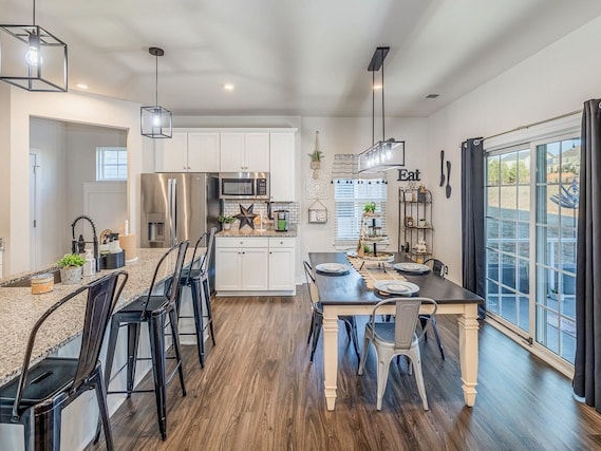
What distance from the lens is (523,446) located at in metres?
2.03

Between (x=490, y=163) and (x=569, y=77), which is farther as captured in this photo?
(x=490, y=163)

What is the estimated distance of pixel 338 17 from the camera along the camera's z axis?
260cm

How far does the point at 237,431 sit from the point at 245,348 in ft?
3.97

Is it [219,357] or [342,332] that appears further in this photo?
[342,332]

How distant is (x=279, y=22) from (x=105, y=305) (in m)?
2.31

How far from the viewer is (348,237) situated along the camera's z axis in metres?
5.92

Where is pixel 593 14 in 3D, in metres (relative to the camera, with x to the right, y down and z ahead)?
(2.04, -1.47, 2.50)

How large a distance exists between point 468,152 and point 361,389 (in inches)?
117

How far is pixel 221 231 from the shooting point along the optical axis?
540 cm

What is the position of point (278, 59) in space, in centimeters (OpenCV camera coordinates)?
(-21, -156, 337)

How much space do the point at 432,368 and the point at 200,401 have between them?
1843 millimetres

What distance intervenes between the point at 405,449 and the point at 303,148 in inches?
180

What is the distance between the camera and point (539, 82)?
3.14 metres

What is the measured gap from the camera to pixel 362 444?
2.07m

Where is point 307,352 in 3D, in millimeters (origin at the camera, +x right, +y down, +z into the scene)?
(68, 1157, 3275)

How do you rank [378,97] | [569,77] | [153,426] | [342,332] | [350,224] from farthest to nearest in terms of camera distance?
[350,224] → [378,97] → [342,332] → [569,77] → [153,426]

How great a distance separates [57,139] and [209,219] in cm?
299

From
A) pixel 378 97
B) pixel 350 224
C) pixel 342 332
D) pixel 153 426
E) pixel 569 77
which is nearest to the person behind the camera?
pixel 153 426

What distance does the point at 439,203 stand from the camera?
536 cm

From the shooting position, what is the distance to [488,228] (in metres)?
4.13

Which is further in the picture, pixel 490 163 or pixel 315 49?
pixel 490 163

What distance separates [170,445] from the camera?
2054 millimetres
